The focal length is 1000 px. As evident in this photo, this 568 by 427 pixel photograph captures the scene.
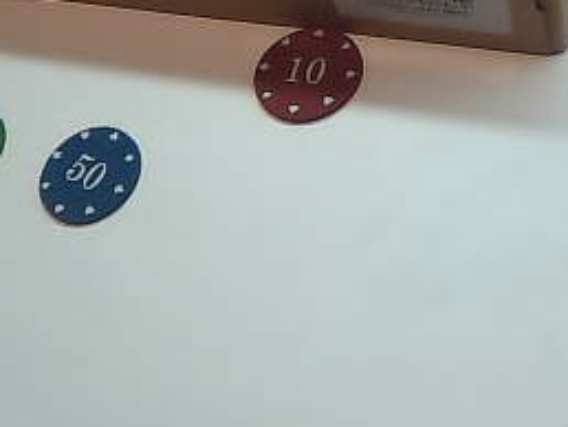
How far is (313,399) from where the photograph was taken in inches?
11.54

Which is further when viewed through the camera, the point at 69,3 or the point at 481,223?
the point at 69,3

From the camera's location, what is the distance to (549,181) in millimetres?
303

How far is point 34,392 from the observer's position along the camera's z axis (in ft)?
1.050

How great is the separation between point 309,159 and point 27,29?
14.3cm

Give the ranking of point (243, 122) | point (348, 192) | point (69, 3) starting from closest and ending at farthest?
1. point (348, 192)
2. point (243, 122)
3. point (69, 3)

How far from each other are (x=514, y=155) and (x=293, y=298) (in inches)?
3.17

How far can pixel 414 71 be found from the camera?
33.5cm

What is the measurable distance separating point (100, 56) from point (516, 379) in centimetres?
19.6

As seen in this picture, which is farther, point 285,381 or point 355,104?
point 355,104

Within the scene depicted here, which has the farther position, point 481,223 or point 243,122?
point 243,122

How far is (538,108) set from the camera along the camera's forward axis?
0.315 metres

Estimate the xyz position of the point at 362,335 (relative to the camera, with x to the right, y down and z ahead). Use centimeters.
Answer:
(2.3, 3.5, 29.8)

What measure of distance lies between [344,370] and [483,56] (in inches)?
4.48

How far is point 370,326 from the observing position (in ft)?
0.979

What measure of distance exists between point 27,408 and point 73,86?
0.122m

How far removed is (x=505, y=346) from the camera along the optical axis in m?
0.285

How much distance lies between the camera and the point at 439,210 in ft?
1.013

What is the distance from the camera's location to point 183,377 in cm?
30.8

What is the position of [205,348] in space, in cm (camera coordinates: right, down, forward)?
(-2.4, 4.1, 31.0)

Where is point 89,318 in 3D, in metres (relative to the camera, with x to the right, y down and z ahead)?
(-0.063, 0.034, 0.327)

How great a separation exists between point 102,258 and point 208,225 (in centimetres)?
3.8

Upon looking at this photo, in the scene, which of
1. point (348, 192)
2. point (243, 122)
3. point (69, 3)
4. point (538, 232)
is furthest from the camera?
point (69, 3)
